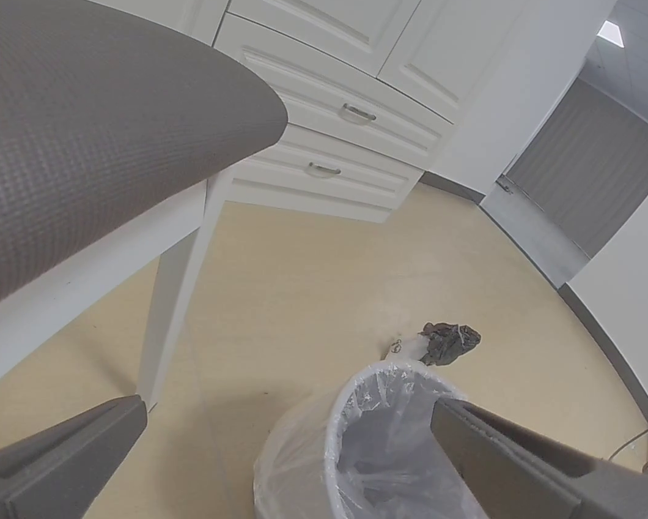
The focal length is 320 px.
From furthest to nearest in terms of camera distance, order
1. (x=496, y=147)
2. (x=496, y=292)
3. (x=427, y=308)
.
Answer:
(x=496, y=147)
(x=496, y=292)
(x=427, y=308)

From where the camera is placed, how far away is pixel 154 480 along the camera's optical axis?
31.6 centimetres

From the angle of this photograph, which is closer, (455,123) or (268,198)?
(268,198)

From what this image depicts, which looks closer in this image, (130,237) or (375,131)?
(130,237)

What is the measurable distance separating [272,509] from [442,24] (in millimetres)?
982

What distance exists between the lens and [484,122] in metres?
1.854

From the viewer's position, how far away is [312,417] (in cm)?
27.0

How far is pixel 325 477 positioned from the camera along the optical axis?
21.8cm

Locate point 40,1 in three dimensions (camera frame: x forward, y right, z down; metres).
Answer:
(0.104, -0.161, -0.152)

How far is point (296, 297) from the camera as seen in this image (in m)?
0.698

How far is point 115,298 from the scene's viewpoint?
46.8 centimetres

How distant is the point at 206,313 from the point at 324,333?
252 millimetres

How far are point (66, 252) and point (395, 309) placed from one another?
855mm

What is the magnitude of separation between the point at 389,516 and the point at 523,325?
1.206m

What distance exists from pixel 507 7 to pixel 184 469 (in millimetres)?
1266

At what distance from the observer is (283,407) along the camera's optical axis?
49.8cm

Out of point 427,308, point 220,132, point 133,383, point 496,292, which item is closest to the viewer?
point 220,132

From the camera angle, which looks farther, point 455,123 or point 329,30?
point 455,123

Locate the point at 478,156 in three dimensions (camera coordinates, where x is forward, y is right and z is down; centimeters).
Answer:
(209.9, 111.8, -71.9)

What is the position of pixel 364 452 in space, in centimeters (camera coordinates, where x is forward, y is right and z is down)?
(36.4, 5.5, 24.1)

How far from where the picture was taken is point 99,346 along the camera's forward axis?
39.5 centimetres

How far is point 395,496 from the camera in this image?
0.345m

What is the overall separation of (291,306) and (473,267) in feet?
3.494
